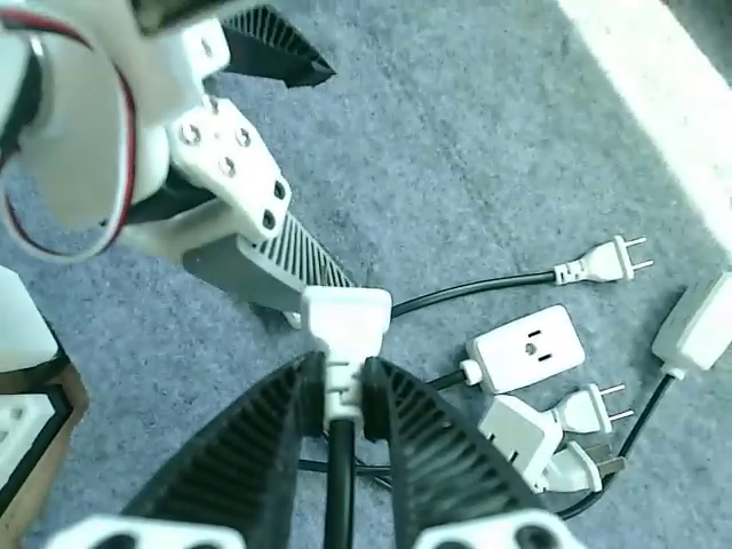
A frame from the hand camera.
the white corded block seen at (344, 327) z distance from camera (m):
0.129
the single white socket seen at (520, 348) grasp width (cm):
3.0
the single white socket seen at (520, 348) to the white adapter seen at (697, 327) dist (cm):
9.2
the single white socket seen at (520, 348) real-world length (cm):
5.1
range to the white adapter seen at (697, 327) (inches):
10.1
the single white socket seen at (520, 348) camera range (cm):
24.5
